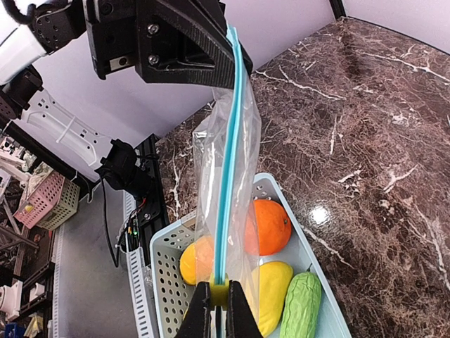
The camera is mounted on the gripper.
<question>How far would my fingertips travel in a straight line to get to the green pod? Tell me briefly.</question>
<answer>The fingertips are 7.6 inches from the green pod.</answer>
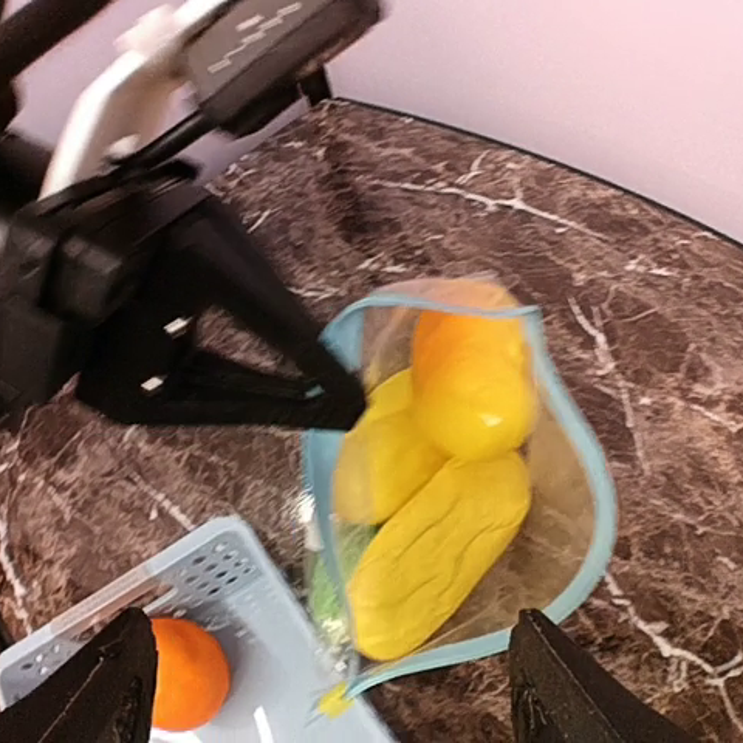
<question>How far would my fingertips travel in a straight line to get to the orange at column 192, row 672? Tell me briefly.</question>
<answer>The fingertips are 8.8 inches from the orange at column 192, row 672.</answer>
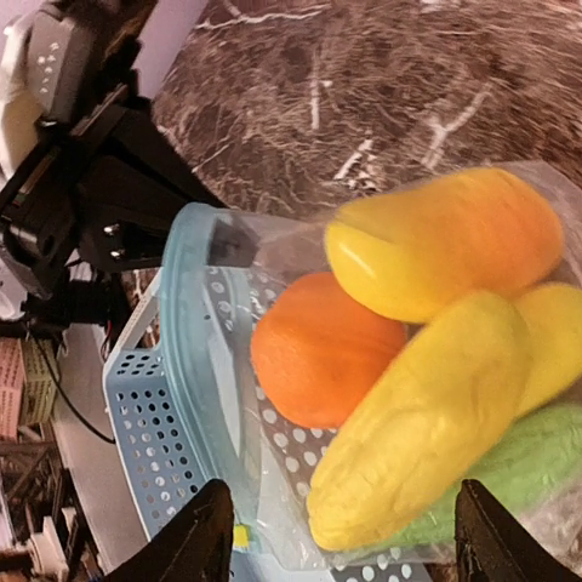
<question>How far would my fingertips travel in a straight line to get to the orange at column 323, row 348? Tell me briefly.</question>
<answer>The fingertips are 2.8 inches from the orange at column 323, row 348.</answer>
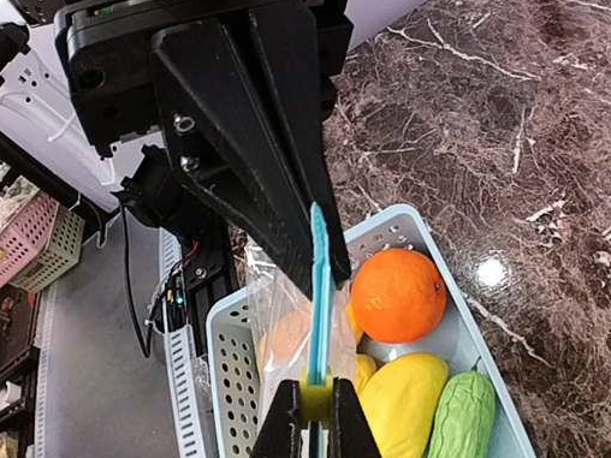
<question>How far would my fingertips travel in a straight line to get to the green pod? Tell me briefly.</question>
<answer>The fingertips are 8.0 inches from the green pod.</answer>
